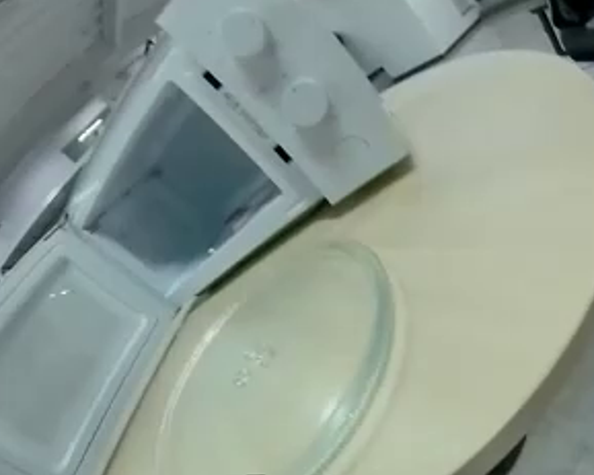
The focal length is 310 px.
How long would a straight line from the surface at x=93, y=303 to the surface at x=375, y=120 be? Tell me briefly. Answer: Roughly 43.8 centimetres.
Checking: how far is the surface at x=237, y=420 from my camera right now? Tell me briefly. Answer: I'd say 19.1 centimetres.
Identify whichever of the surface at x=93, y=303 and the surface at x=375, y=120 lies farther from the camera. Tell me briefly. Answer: The surface at x=93, y=303 is more distant.
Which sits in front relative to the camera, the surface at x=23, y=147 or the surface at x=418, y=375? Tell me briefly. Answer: The surface at x=418, y=375, it seems.
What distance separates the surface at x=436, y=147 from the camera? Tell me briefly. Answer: Close to 31.1 centimetres.
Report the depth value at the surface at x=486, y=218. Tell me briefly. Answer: 18.9 centimetres, roughly.
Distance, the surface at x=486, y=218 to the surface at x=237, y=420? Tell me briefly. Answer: About 21.9 centimetres, straight-line.
